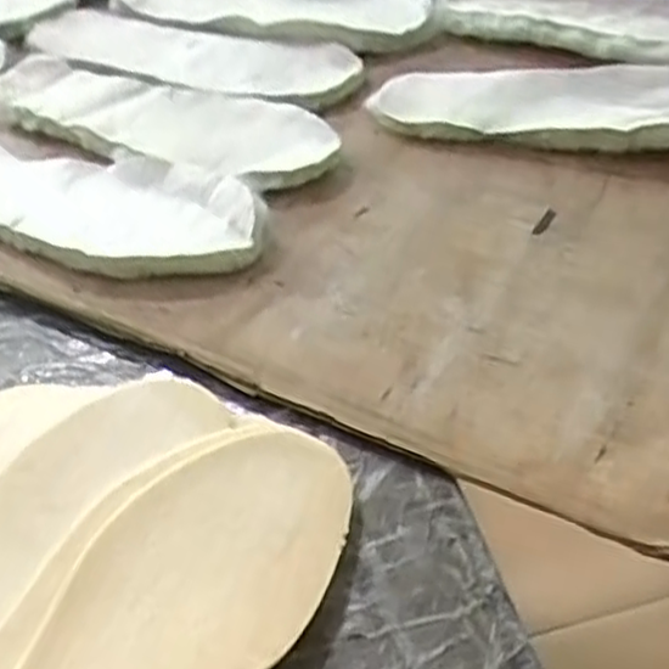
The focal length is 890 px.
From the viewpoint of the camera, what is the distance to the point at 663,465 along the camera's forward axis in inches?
17.15

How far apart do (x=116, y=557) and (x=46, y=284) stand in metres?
0.212

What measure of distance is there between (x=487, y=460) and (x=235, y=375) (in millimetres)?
141

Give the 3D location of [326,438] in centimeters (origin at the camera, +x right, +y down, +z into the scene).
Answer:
(-0.4, 5.4, 46.1)

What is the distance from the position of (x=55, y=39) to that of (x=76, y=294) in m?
0.293

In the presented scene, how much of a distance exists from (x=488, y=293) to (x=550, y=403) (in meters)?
0.084

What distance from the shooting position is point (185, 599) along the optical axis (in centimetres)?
37.7

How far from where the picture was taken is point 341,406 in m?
0.461

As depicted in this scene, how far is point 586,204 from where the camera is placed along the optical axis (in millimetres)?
567

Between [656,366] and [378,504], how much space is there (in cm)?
17.1

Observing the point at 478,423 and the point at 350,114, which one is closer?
the point at 478,423

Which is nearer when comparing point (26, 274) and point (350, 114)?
point (26, 274)

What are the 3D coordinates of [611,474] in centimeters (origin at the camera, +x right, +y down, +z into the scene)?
(13.2, 6.7, 42.9)

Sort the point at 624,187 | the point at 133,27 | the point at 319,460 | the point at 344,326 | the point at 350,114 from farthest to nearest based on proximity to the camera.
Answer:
1. the point at 133,27
2. the point at 350,114
3. the point at 624,187
4. the point at 344,326
5. the point at 319,460

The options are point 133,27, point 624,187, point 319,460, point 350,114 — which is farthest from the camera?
point 133,27

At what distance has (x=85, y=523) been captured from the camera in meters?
0.393

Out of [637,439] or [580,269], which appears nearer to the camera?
[637,439]

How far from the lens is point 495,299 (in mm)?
516

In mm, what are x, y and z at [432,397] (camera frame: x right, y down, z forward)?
(51, 33, 466)

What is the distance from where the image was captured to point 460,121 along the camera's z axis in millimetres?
597

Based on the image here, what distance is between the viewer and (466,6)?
2.258ft

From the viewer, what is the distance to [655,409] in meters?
0.460

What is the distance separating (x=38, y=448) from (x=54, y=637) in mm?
98
